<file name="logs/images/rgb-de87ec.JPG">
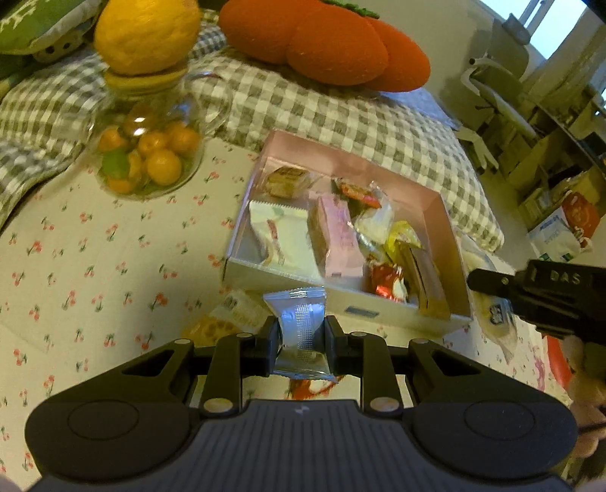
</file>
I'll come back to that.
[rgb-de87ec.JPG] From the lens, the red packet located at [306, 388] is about 21 centimeters away.
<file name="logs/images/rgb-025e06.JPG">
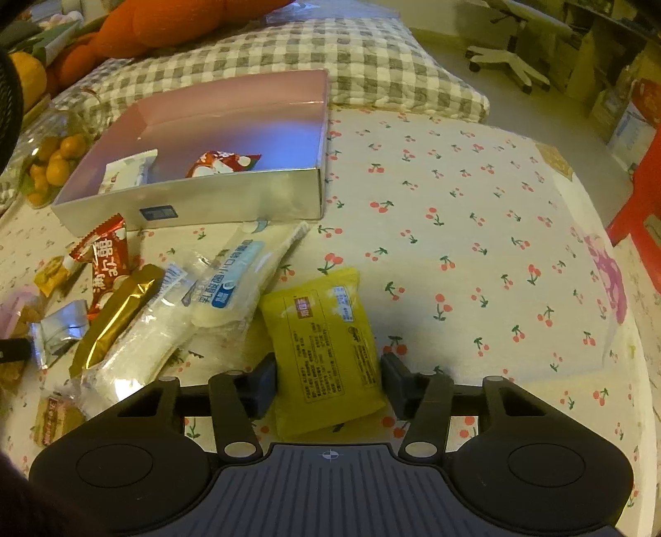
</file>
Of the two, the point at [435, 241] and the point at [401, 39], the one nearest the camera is the point at [435, 241].
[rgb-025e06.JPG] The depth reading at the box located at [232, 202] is 20 centimeters.
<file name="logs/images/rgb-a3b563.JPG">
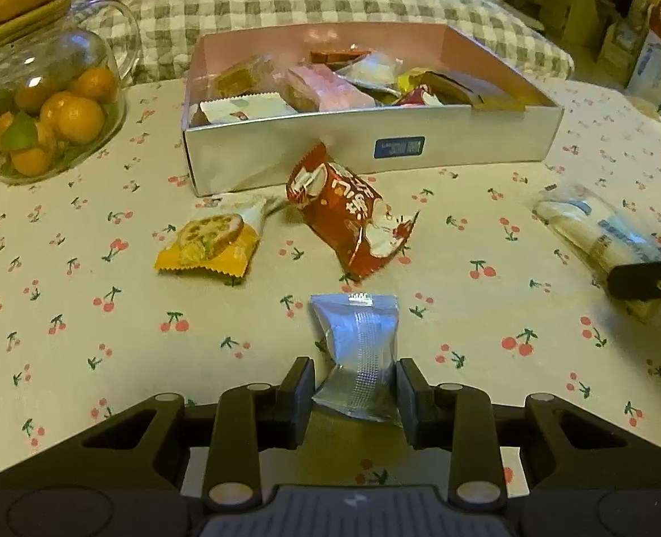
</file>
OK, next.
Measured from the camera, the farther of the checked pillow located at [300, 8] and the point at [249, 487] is the checked pillow located at [300, 8].
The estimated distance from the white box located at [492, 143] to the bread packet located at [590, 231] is 9 centimeters.
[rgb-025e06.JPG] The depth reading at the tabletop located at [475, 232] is 22 centimeters.
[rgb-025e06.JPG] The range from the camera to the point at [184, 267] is 20 centimeters.
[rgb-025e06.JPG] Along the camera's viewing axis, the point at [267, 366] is 12 centimeters out.
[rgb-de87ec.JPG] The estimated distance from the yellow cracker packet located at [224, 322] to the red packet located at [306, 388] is 8 centimeters.
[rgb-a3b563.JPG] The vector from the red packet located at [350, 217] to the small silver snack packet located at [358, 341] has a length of 7 centimeters.
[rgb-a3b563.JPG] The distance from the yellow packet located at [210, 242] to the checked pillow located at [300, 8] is 31 centimeters.
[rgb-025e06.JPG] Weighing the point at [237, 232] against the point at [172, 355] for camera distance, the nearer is the point at [172, 355].
